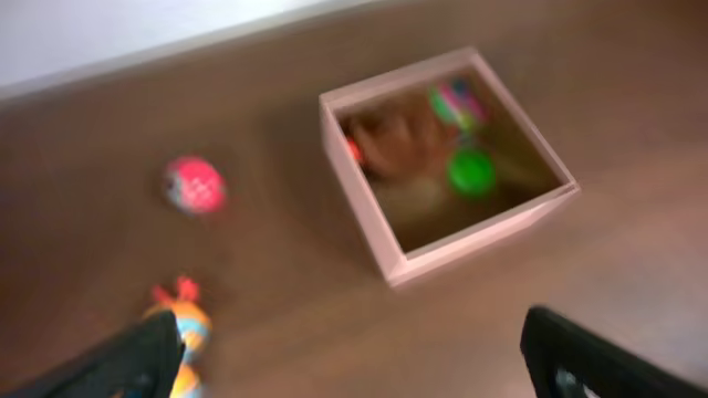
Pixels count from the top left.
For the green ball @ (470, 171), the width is 0.055 m.
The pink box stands 0.101 m high.
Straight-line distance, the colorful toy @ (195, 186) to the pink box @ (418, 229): 0.256 m.
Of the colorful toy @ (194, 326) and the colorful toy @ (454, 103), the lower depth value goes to the colorful toy @ (194, 326).
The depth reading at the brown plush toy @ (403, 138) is 0.367 m.
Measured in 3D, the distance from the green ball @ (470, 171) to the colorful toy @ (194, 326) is 0.347 m.
